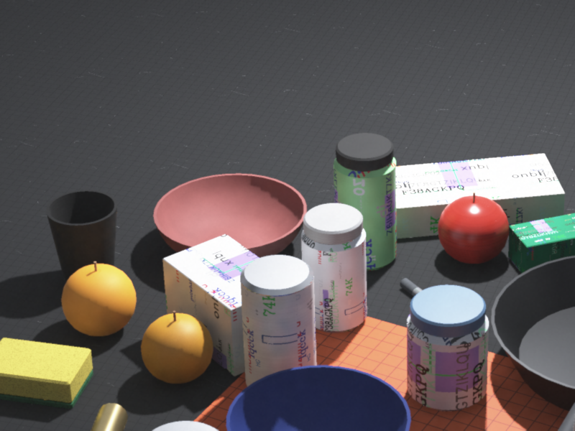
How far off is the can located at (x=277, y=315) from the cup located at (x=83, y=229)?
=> About 0.9 feet.
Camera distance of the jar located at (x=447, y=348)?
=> Maybe 5.3 feet.
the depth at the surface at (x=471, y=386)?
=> Approximately 5.4 feet.
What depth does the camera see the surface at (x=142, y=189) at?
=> Close to 6.7 feet.
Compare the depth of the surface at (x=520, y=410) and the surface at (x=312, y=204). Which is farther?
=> I'd go with the surface at (x=312, y=204).
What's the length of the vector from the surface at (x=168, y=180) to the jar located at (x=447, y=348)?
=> Estimated: 1.8 feet.
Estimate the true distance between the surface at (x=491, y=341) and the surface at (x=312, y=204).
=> Around 1.1 feet.
